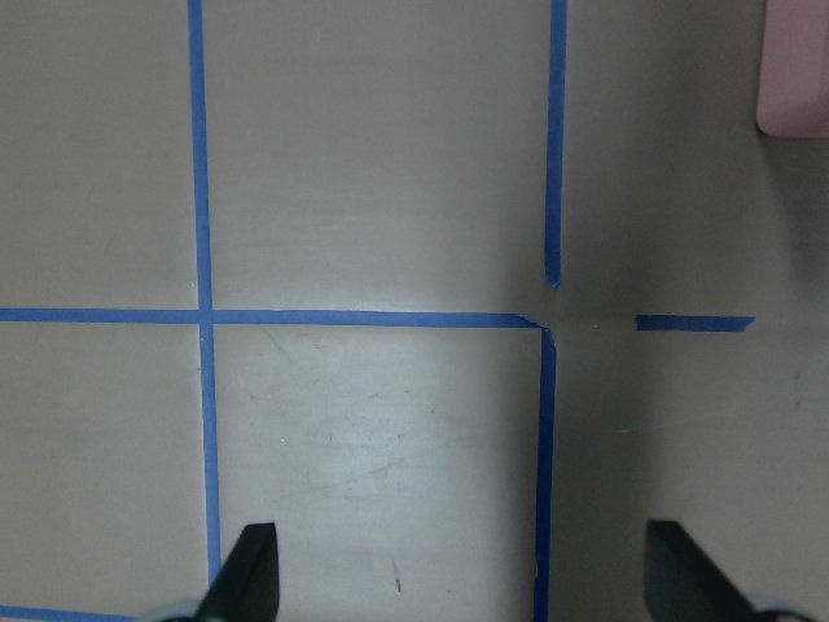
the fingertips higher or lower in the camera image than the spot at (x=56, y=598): higher
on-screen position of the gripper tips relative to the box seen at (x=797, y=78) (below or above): below
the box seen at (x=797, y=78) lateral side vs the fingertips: right
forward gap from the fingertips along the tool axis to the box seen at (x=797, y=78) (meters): 0.183
